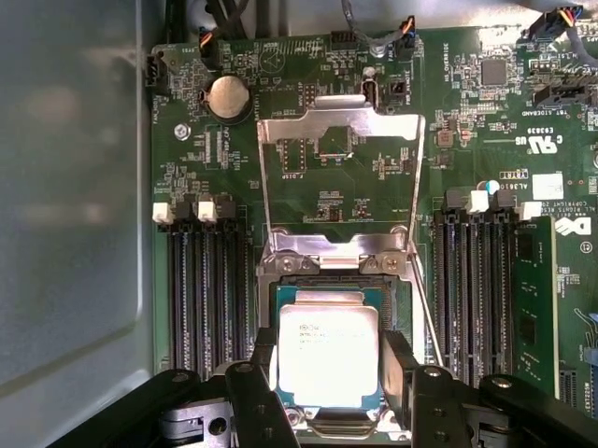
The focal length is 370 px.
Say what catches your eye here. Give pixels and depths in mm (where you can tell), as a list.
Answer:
- hinged load plate (341, 114)
- thin wire lever (432, 333)
- cpu (329, 353): 150 mm
- green motherboard (281, 70): 175 mm

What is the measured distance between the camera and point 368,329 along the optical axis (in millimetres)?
150

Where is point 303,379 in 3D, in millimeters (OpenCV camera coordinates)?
(1, 63, 153)

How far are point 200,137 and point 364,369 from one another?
128 millimetres

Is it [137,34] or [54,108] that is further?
[137,34]

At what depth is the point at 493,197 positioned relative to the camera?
0.15 metres

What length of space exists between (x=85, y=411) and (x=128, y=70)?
0.14 m

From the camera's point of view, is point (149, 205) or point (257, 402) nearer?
point (257, 402)

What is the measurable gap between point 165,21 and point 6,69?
0.11m

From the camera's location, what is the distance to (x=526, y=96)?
0.17m

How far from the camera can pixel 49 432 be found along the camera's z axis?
0.12 m

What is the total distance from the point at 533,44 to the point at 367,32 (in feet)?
0.25

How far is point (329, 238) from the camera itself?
0.562ft

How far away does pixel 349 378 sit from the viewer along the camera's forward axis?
0.15 m

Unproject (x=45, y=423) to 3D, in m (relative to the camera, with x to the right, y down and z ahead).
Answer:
(-0.080, 0.061, 0.114)

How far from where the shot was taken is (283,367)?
153mm

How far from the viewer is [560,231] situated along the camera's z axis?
0.16m

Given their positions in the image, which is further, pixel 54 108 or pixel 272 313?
pixel 272 313
